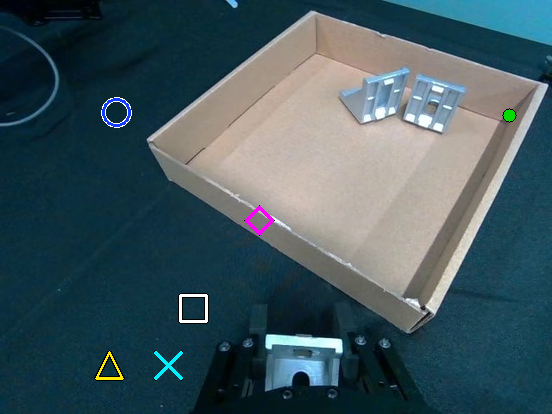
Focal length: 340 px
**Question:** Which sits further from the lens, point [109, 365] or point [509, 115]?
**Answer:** point [509, 115]

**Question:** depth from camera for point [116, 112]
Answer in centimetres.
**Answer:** 30.9 cm

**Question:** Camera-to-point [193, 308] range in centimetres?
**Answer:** 20.6 cm

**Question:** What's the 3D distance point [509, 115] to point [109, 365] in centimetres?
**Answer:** 33.2 cm

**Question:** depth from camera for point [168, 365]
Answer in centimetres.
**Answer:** 18.9 cm

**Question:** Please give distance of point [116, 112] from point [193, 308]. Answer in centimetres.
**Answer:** 20.4 cm

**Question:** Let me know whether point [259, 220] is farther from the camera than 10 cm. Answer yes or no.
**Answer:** yes

